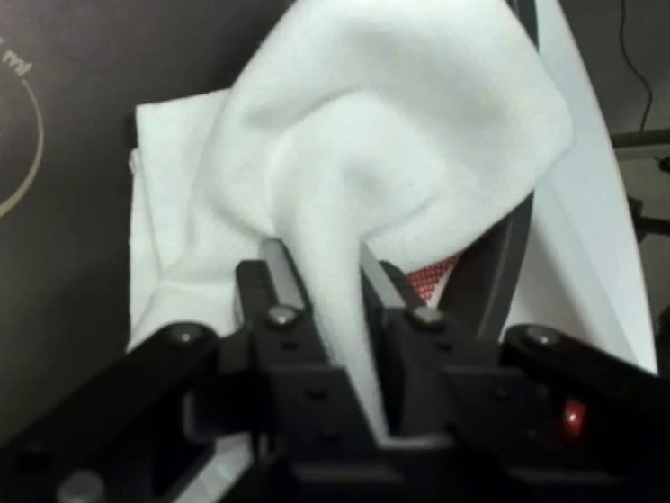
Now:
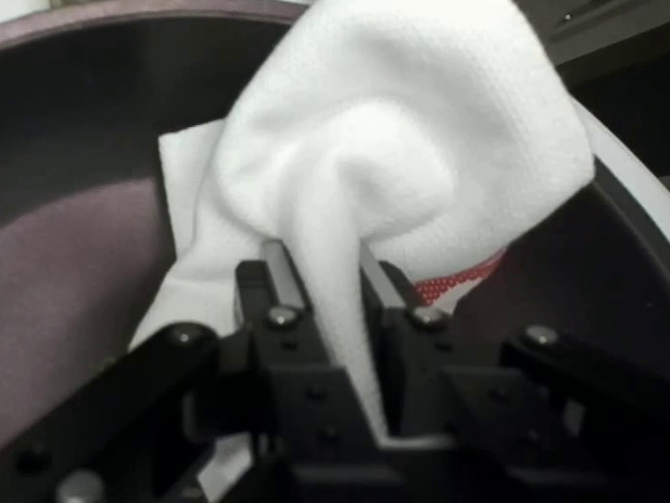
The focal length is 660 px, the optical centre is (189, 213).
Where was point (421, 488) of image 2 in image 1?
on the gripper
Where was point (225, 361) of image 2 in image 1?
on the gripper
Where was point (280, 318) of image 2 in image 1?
on the gripper
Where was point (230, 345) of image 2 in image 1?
on the gripper
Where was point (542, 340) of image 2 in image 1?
on the gripper
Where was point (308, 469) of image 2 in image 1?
on the gripper
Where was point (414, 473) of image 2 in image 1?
on the gripper
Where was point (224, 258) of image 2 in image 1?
moved
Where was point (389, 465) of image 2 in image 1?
on the gripper
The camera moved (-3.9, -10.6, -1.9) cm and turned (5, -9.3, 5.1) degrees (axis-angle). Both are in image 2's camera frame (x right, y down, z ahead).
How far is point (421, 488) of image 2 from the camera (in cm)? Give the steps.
Match in image 1: it moves with the camera, so can't triangulate
Estimated depth: about 8.8 cm
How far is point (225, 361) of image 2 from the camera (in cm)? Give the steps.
Match in image 1: it moves with the camera, so can't triangulate
Estimated depth: about 12.3 cm
